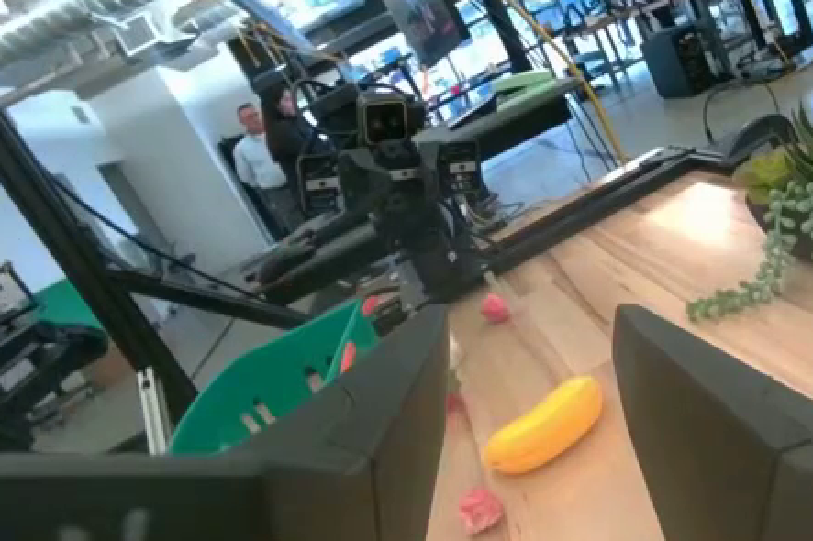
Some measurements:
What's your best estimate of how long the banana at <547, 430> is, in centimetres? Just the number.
9.1
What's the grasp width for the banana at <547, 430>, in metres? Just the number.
0.031
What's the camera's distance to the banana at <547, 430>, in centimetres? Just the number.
38.9
